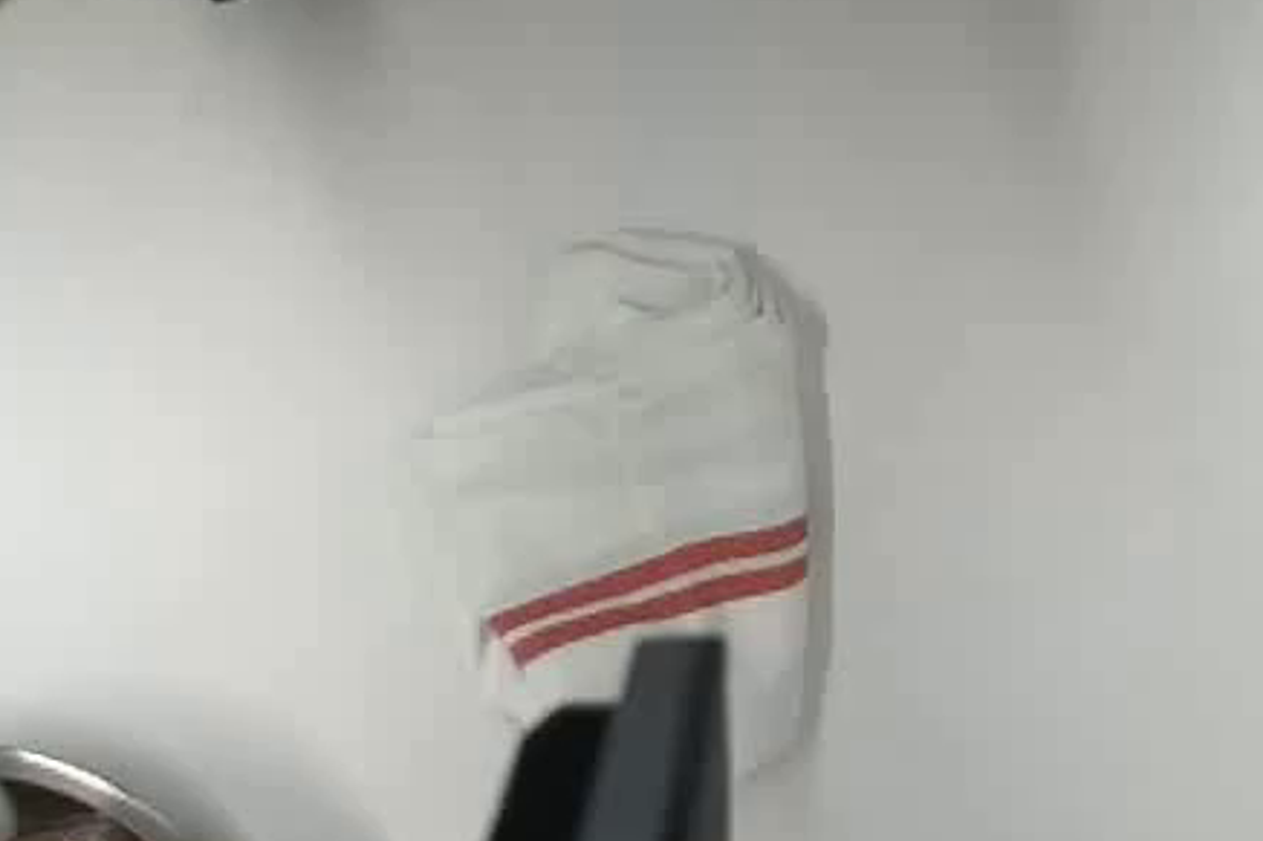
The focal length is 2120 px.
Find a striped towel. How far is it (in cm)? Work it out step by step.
Pixel: (634, 501)
Opposite edges: (429, 504), (830, 504)
Size in the image = 830 - 429 = 401 px
Actual size: about 14.3 cm
Depth = focal length * actual size / size in the image = 2120 * 14.3 / 401 = 75.6 cm
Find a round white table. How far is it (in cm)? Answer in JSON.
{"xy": [1247, 455], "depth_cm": 79.2}
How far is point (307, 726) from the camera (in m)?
0.78
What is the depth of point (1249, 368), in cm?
78.4
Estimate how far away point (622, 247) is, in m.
0.75
